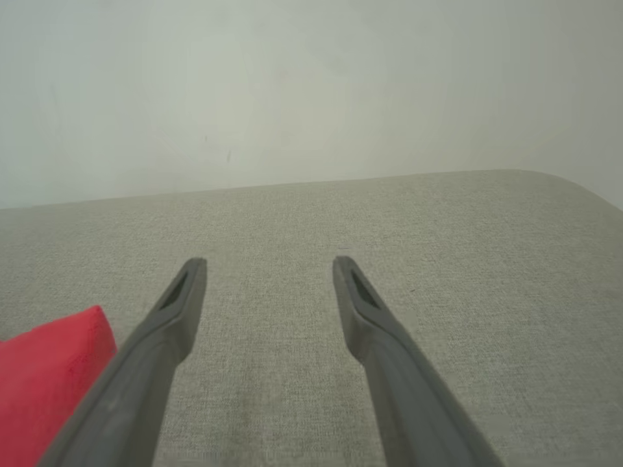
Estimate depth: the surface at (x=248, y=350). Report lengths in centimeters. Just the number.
18.7
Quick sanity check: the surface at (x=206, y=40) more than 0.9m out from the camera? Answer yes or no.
no
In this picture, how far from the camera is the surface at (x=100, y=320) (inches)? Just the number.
5.8
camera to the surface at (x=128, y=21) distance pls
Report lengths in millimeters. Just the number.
410
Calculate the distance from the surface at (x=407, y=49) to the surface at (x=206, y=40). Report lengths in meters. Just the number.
0.279
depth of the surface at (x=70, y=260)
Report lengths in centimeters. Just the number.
26.1
